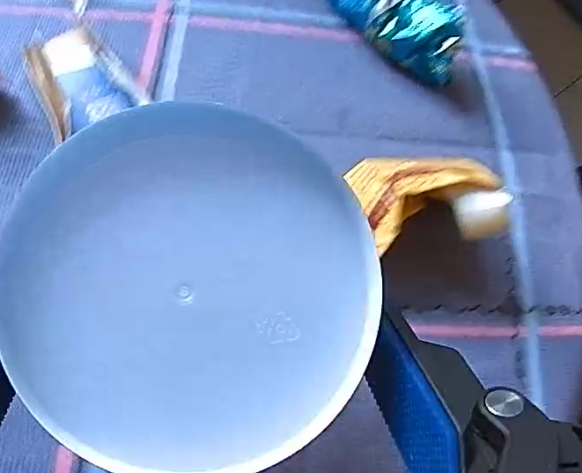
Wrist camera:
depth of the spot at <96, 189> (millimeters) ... 91
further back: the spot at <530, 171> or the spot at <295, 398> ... spot at <530, 171>
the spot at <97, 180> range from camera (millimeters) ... 92
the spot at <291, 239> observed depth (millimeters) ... 95
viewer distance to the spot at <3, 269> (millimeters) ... 83
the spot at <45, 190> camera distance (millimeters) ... 89
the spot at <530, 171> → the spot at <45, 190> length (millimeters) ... 225
